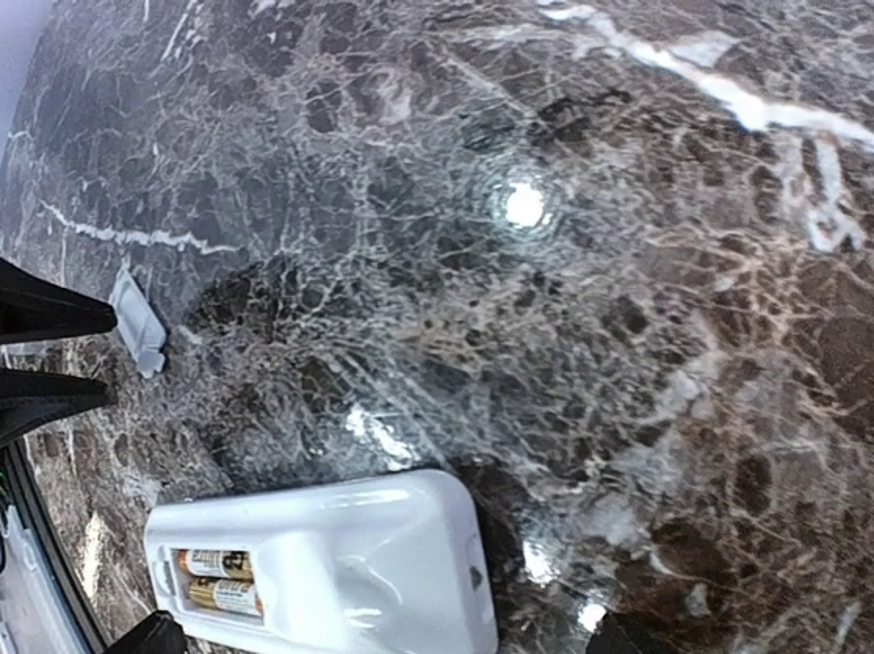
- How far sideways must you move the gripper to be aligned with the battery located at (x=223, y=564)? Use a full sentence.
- The off-center distance of the battery located at (x=223, y=564) from the gripper centerline is 0.048 meters left.
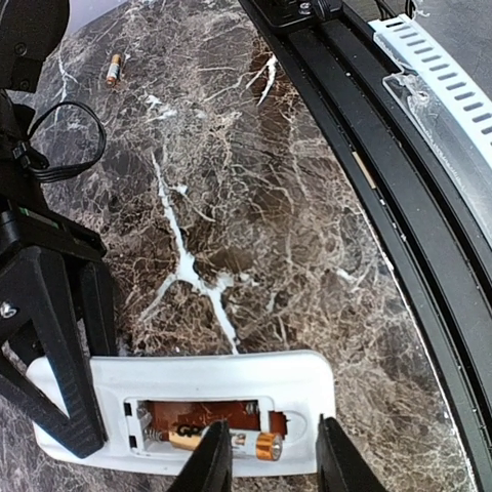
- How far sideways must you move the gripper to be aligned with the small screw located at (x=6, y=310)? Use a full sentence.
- The off-center distance of the small screw located at (x=6, y=310) from the gripper centerline is 0.099 meters left.
